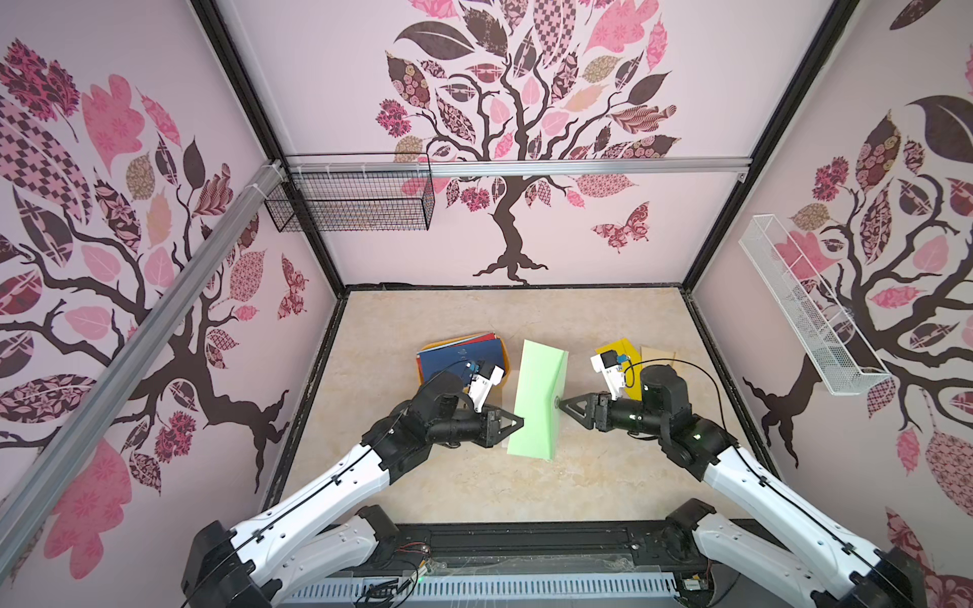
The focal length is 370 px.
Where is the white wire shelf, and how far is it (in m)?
(794, 291), 0.840 m
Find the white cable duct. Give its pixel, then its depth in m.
(593, 586), 0.715 m
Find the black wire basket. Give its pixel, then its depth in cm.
(295, 205), 100.0 cm
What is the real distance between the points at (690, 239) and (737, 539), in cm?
85.6
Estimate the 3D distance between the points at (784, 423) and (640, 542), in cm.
47.1
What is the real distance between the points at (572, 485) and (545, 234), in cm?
71.4
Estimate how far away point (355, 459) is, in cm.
50.5
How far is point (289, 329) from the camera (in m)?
1.008
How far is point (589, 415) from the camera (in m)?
0.663
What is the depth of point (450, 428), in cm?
60.4
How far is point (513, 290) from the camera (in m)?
1.247
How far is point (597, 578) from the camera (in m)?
0.723
